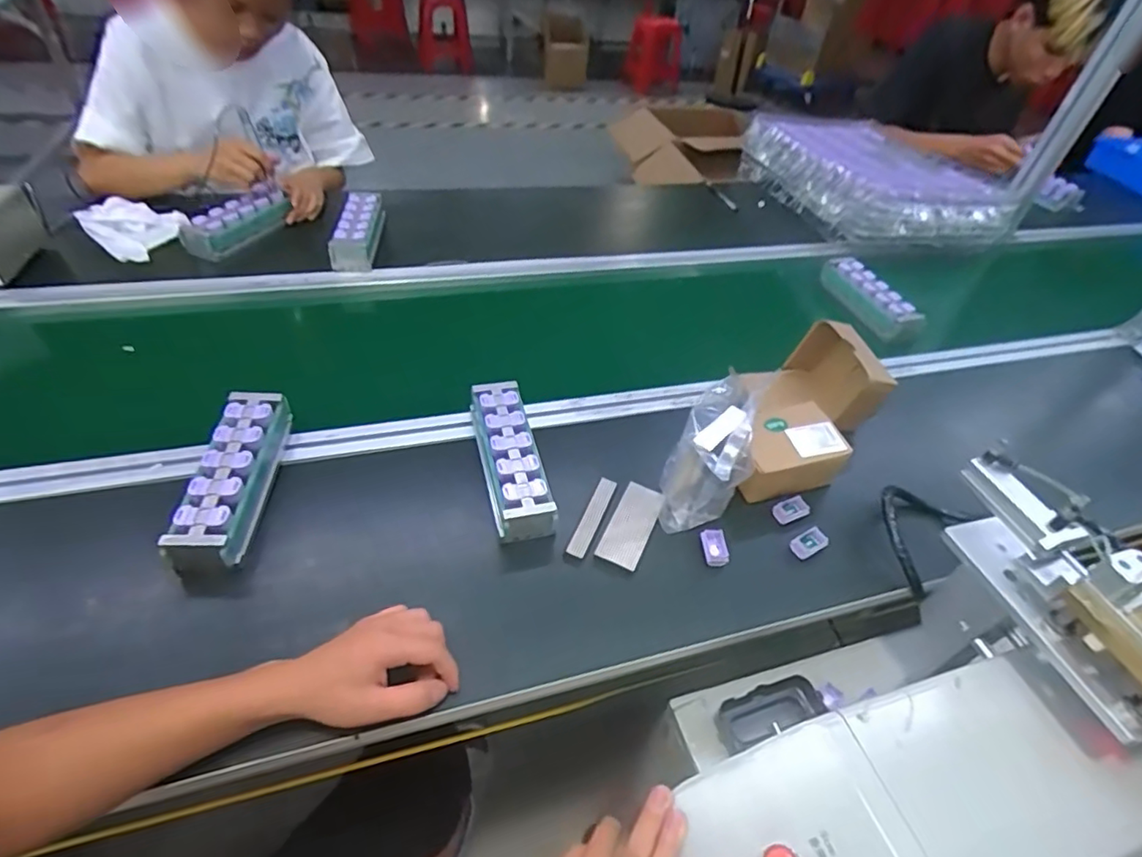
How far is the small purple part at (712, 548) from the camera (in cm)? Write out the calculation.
Edge pixels: (710, 528), (719, 567)
True size ~ 4.2 cm
Size in pixels = sqrt((719 - 710)**2 + (567 - 528)**2) = 40 px
Focal length ~ 580 px
Depth = focal length * true size / size in pixels = 580 * 4.2 / 40 = 60.9 cm
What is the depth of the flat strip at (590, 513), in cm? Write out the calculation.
Edge pixels: (611, 480), (572, 556)
True size ~ 9.1 cm
Size in pixels = sqrt((611 - 572)**2 + (556 - 480)**2) = 85 px
Depth = focal length * true size / size in pixels = 580 * 9.1 / 85 = 62.1 cm
